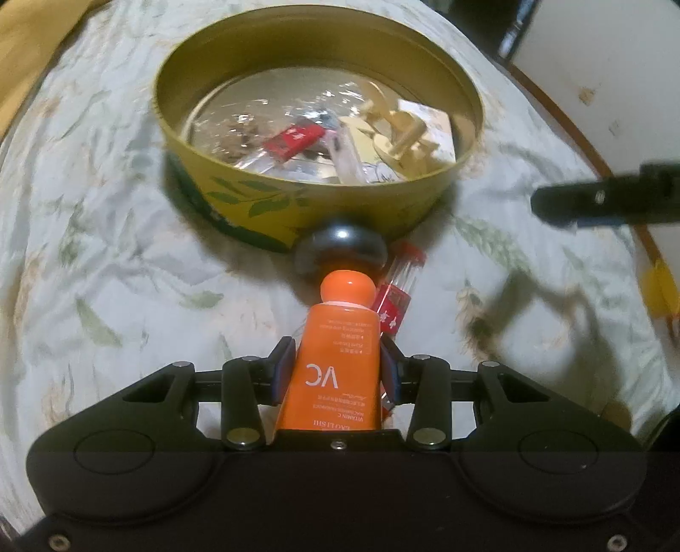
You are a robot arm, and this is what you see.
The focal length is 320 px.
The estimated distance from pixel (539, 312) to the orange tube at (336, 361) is 0.203 m.
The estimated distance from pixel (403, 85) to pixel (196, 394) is 0.368 m.
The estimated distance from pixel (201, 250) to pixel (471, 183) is 0.244 m.
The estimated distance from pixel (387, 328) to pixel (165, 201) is 0.191 m.
